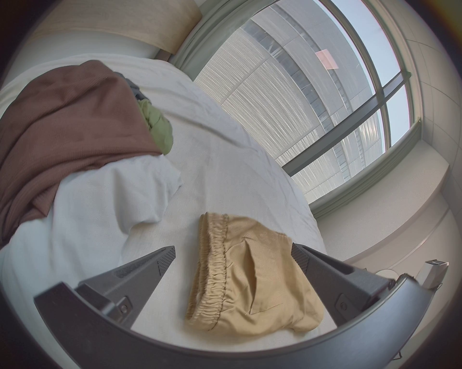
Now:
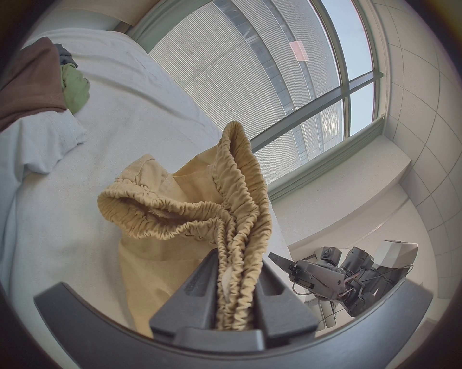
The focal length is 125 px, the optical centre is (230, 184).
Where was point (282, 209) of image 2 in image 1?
[328, 227]
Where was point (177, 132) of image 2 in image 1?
[242, 163]
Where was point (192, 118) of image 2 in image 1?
[247, 145]
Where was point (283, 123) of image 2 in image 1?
[326, 140]
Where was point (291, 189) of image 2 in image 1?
[336, 206]
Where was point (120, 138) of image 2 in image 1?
[208, 177]
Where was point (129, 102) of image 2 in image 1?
[203, 138]
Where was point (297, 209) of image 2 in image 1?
[341, 228]
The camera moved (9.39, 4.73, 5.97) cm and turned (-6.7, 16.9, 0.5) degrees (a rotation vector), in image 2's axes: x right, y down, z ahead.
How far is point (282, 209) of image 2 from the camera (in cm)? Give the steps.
Same point in image 1: (328, 227)
Lens distortion: too large to triangulate
Depth by eye ≈ 192.3 cm
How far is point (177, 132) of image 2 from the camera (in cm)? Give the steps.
Same point in image 1: (242, 163)
Lens distortion: too large to triangulate
Depth by eye ≈ 39.4 cm
